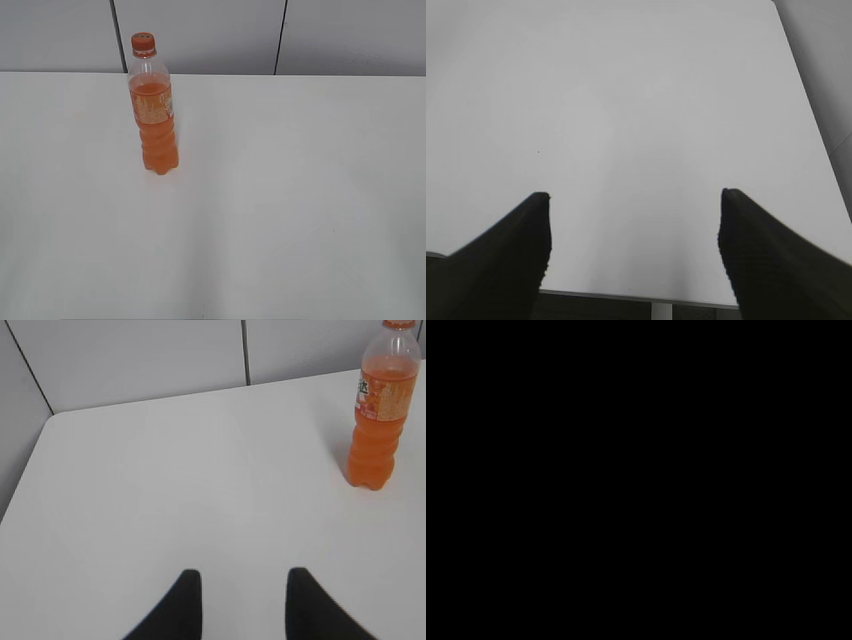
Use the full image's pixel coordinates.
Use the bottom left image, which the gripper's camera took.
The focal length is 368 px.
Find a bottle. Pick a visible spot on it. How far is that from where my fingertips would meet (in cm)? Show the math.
Where the fingertips would meet: pixel (243, 597), depth: about 12.0 cm
Bottle: pixel (380, 418), depth: about 42.7 cm
Forward = object depth - fingertip depth = 42.7 - 12.0 = 30.7 cm
Right of the fingertips: about 16.4 cm
Down from the fingertips: about -11.6 cm
Distance = sqrt(forward^2 + right^2 + down^2) = sqrt(30.7^2 + 16.4^2 + (-11.6)^2) = 36.7 cm
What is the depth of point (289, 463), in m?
0.566
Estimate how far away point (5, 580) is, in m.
0.457
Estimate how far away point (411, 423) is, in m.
0.606
